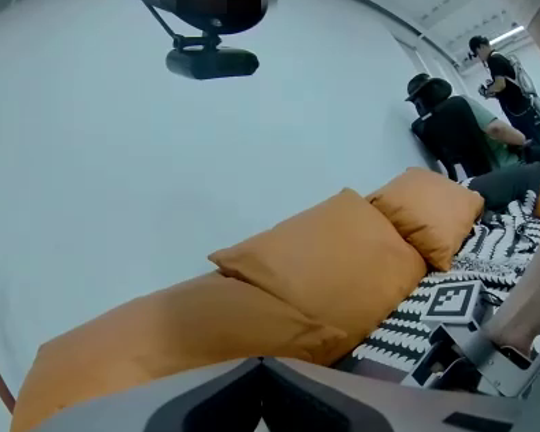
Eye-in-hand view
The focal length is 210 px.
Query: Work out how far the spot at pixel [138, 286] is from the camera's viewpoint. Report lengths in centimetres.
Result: about 50.0 centimetres
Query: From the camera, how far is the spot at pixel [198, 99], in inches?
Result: about 28.1 inches
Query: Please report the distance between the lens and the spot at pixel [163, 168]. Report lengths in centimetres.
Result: about 60.8 centimetres
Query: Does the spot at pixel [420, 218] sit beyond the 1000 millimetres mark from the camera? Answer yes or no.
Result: no
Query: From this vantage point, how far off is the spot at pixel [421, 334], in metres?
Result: about 0.330 metres
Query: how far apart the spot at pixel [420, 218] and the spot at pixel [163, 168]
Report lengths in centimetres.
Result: about 79.7 centimetres
